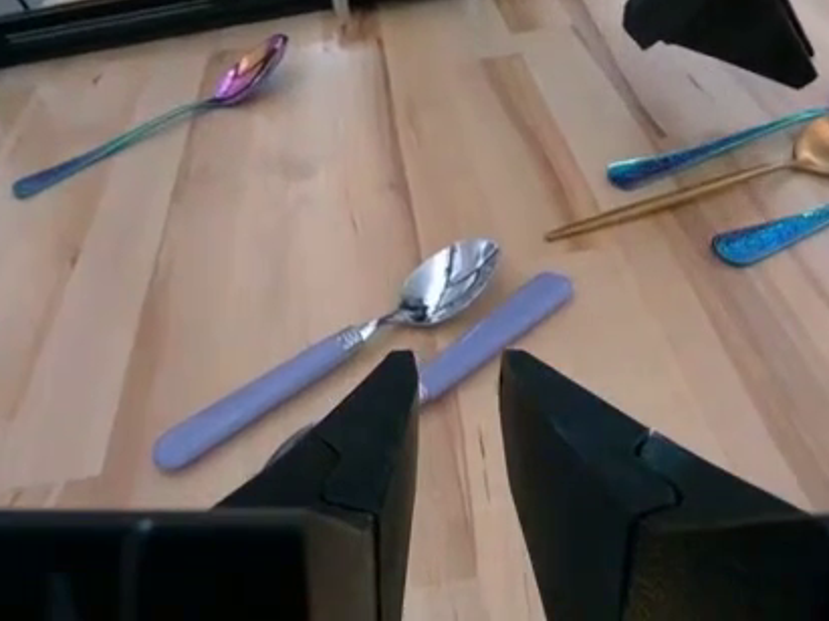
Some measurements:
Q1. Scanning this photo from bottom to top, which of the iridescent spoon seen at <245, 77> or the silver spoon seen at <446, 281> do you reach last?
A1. The iridescent spoon

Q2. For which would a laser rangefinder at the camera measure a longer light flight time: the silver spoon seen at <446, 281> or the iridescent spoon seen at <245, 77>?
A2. The iridescent spoon

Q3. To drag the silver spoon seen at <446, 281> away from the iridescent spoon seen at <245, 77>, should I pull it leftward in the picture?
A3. No

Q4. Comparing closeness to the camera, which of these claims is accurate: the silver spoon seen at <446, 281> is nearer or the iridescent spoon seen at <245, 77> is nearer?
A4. The silver spoon is nearer

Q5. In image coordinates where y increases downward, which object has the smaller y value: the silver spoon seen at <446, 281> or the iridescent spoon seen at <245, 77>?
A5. The iridescent spoon

